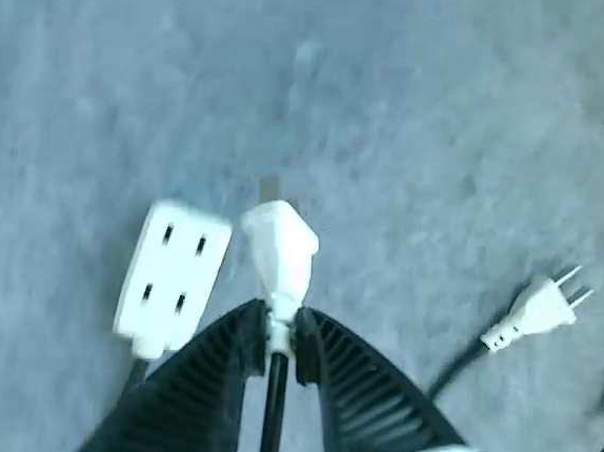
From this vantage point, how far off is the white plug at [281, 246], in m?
Its depth is about 0.138m.
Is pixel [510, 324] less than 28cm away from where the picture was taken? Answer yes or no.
Yes
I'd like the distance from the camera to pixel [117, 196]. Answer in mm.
About 183mm from the camera.
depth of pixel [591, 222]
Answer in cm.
21.5cm.
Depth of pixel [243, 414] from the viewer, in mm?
Maybe 192mm.
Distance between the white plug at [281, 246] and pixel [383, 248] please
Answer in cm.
Somewhere around 7.3cm.
